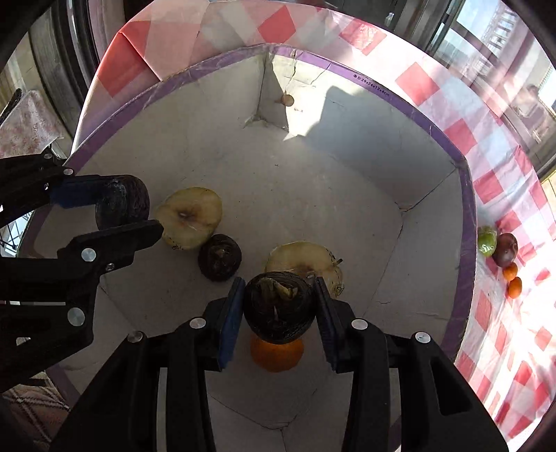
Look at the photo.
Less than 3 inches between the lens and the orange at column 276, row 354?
nope
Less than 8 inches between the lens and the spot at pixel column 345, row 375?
yep
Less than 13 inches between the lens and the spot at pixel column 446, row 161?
yep
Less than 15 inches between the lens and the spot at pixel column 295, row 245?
yep
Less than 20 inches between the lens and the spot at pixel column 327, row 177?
yep
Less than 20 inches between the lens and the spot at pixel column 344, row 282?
yep
